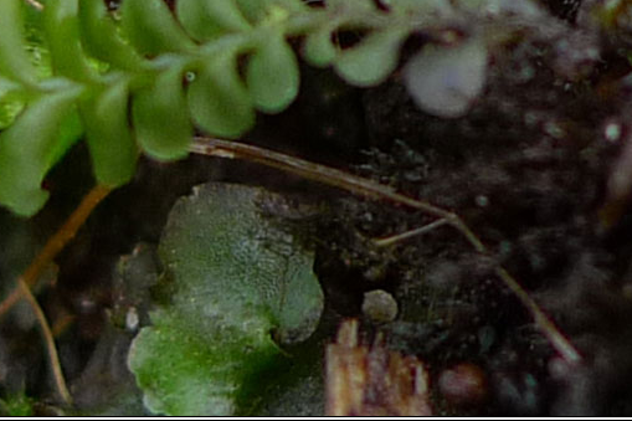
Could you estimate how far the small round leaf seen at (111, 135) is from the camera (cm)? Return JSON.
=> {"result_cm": 4.4}
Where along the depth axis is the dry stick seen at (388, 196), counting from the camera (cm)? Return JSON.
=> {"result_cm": 4.8}
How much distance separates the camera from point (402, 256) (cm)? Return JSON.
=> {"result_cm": 4.8}
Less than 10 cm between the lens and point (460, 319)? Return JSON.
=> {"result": true}
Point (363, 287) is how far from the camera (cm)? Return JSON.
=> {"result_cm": 4.9}
